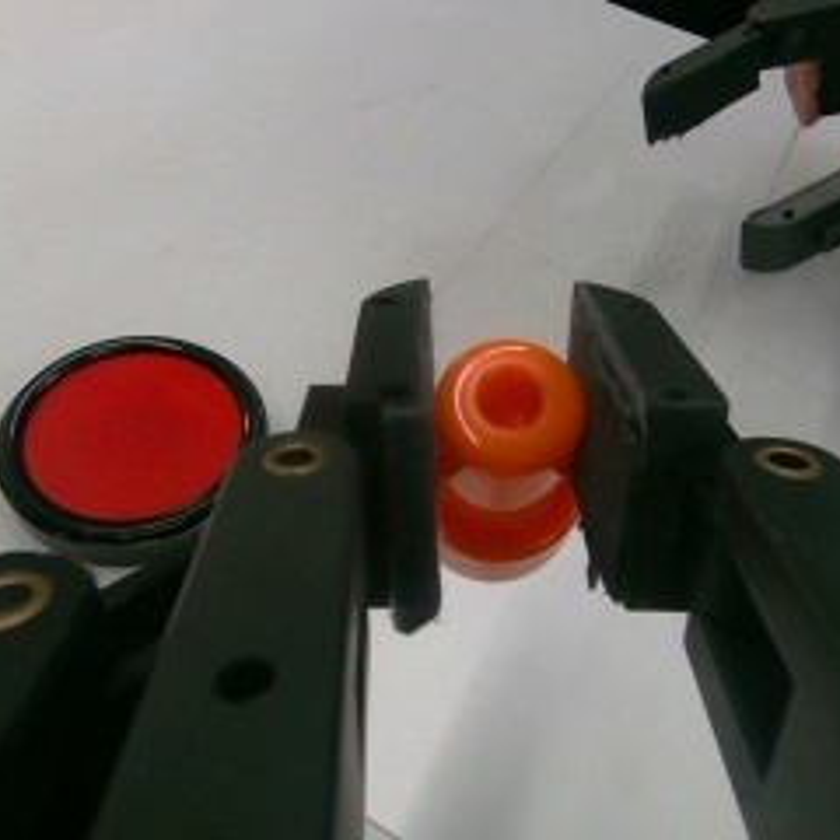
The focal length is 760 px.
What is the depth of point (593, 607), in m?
0.206
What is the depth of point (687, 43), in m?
0.430
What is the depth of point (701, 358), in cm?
27.4
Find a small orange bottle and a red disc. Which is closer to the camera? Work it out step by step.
Small orange bottle: at (505, 411), depth ~ 10.6 cm
Red disc: at (131, 442), depth ~ 20.0 cm
Depths: 10.6 < 20.0
Closer to the camera: small orange bottle
